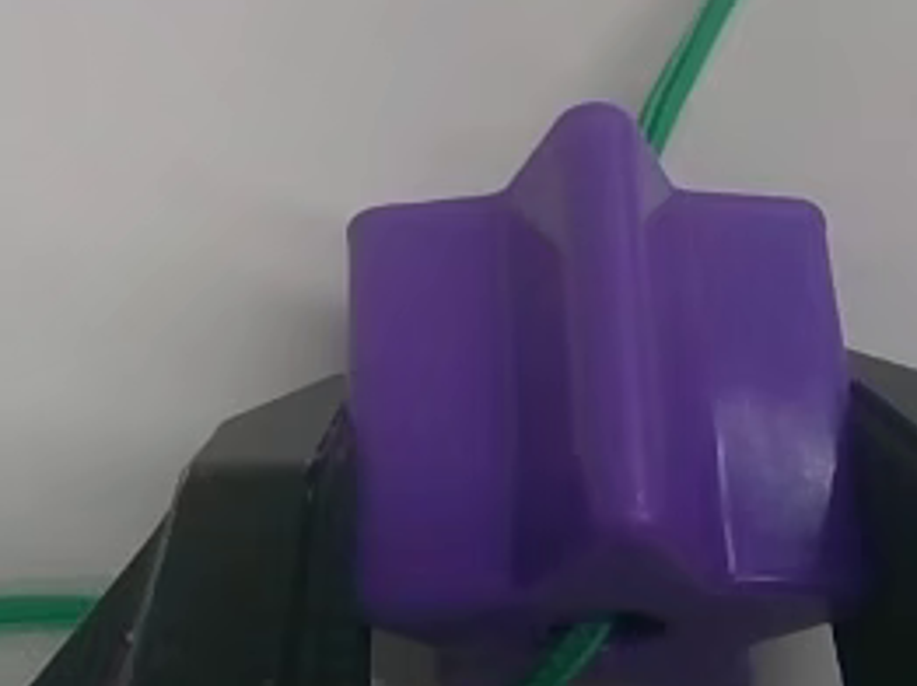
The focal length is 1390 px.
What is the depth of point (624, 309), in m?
0.08
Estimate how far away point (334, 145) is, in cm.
11.6
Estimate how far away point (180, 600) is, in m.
0.07
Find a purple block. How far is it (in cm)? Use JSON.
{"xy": [596, 400], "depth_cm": 7.6}
